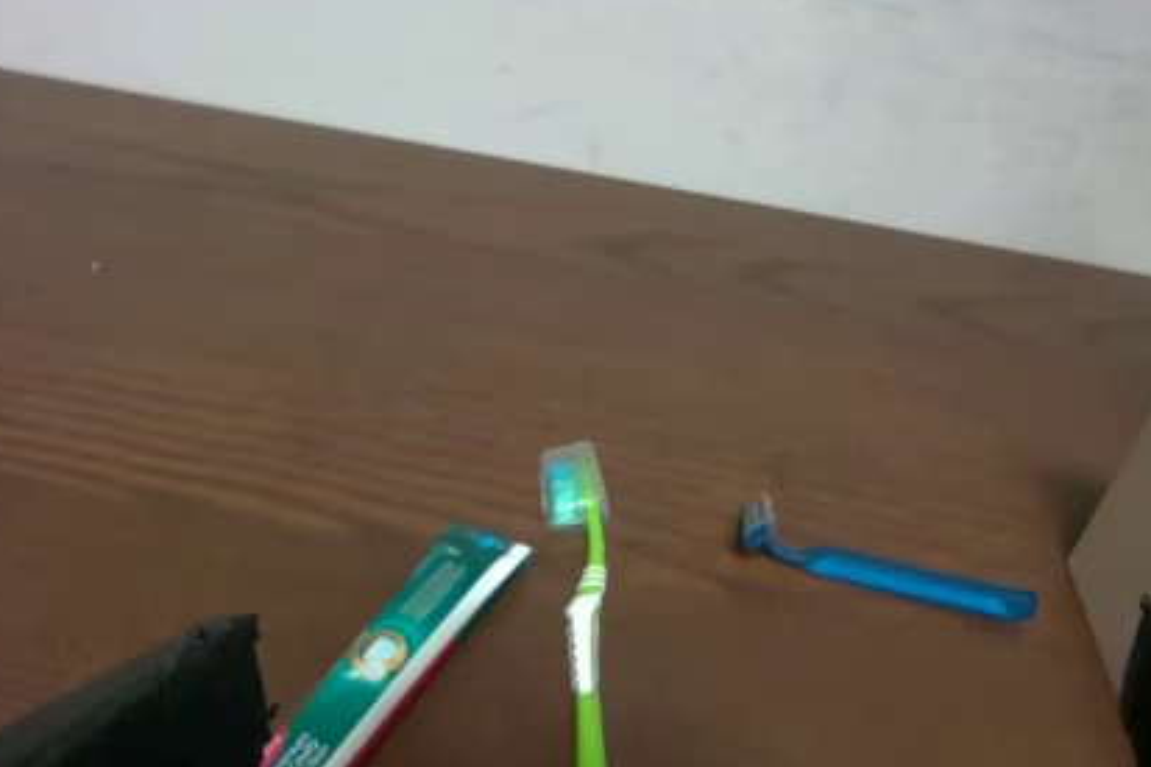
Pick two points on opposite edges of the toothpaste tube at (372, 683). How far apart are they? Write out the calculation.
Real size ≈ 2.2 cm
Edge pixels: (342, 659), (403, 708)
Apparent size = √((403 − 342)² + (708 − 659)²) = 78 px
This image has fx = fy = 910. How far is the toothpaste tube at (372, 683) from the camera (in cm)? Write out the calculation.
Depth = focal length × real size / apparent size = 910 × 2.2 / 78 = 25.7 cm
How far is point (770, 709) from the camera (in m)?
0.285
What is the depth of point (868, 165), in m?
0.601
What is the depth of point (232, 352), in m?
0.388
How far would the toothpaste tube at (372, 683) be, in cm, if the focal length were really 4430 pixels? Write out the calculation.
Depth = focal length × real size / apparent size = 4430 × 2.2 / 78 = 124.9 cm
